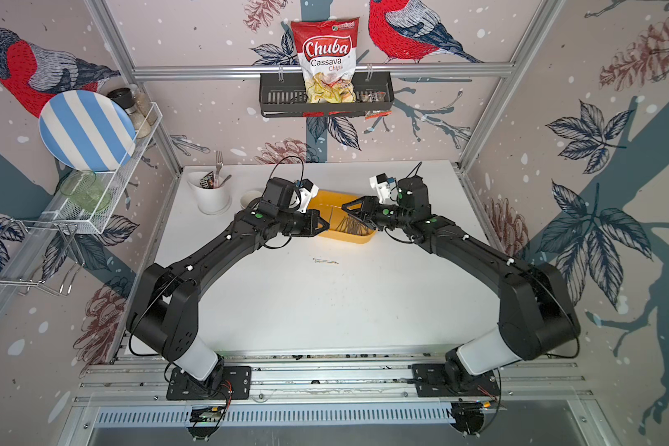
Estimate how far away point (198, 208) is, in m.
1.091
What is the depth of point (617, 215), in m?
0.663
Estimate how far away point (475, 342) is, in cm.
59.5
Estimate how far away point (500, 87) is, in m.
0.999
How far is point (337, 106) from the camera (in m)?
0.877
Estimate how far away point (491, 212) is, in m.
1.113
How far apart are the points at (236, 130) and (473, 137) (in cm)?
91.8
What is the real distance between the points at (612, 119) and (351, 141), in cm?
74.7
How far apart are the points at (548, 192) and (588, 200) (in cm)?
11.1
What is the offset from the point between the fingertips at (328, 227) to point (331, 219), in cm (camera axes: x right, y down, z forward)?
1.0, -1.9, 1.9
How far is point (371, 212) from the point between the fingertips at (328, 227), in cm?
13.5
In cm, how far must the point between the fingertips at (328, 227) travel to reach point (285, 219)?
16.1
